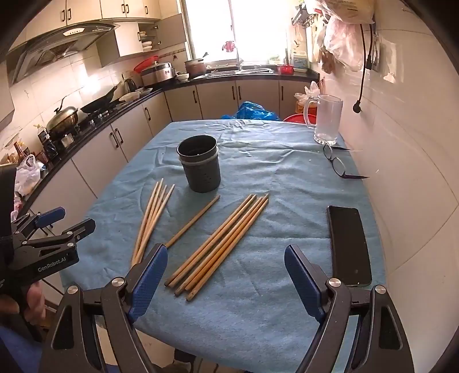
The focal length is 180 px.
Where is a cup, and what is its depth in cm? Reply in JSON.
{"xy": [329, 105], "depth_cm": 38.7}
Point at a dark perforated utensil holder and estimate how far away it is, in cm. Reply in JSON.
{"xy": [201, 158], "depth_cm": 31.6}
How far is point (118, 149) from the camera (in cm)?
107.2
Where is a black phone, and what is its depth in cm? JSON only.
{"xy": [349, 250], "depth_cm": 23.6}
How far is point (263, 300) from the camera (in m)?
0.22
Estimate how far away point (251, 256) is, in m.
0.27
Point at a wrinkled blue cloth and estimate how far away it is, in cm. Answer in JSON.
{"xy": [247, 320], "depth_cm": 19.9}
